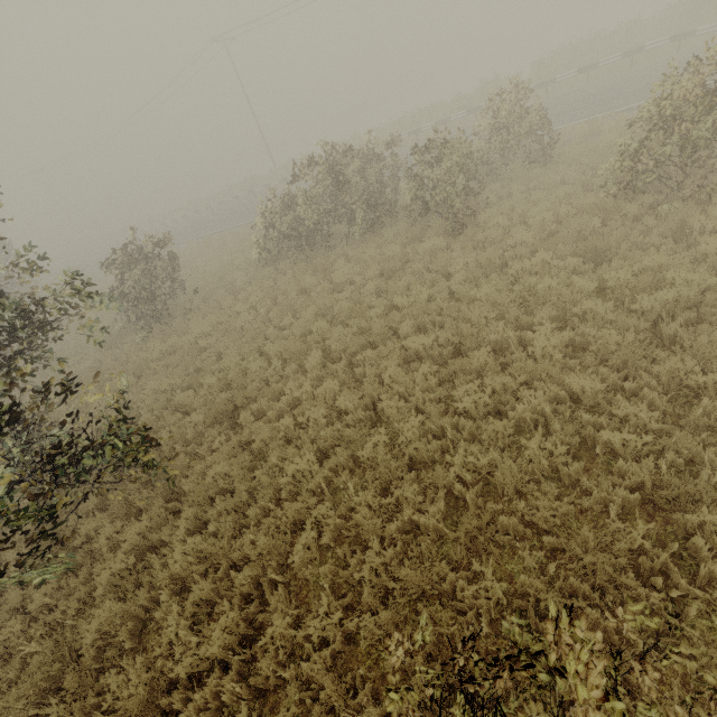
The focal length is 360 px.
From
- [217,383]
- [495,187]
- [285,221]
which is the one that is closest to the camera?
[217,383]

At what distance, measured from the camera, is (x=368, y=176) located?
553 inches

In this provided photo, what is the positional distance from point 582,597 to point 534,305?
5227 millimetres

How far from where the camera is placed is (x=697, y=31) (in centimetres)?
1748

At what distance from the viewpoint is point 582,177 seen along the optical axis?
1091cm

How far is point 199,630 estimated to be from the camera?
5.09 meters

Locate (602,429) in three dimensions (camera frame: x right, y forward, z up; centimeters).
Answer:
(351, 516, -102)

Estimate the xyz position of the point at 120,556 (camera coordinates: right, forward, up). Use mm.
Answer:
(-3914, 5895, -3251)

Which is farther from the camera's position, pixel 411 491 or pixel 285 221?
pixel 285 221

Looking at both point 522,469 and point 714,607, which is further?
point 522,469

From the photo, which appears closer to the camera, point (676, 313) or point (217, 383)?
point (676, 313)

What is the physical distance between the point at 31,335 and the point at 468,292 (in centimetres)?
915

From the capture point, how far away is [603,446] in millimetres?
4852

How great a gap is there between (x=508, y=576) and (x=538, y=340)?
12.0 ft

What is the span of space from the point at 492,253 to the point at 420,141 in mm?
21031

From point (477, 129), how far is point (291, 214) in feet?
25.0

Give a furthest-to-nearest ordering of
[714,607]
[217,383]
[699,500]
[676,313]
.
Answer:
[217,383], [676,313], [699,500], [714,607]

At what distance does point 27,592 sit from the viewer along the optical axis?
6453mm

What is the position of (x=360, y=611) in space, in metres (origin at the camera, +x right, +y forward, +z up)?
(0.02, 4.35, -3.06)
